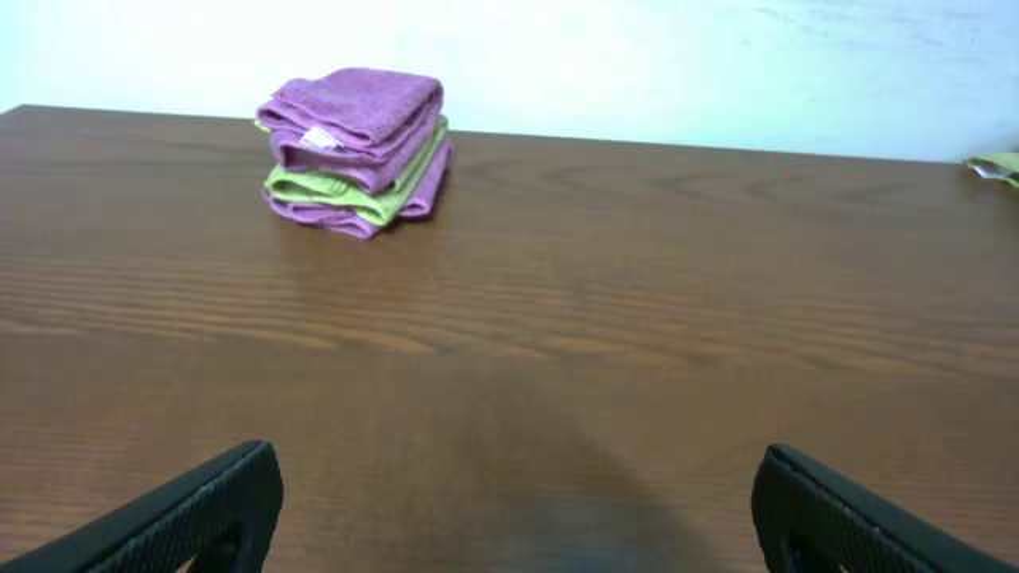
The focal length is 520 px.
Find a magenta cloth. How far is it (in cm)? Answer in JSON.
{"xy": [376, 105], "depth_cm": 39.8}
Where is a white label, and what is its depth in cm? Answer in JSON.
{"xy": [316, 137], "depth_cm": 35.7}
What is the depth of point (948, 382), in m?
0.331
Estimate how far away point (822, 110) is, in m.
0.591
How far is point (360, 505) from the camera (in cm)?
24.5
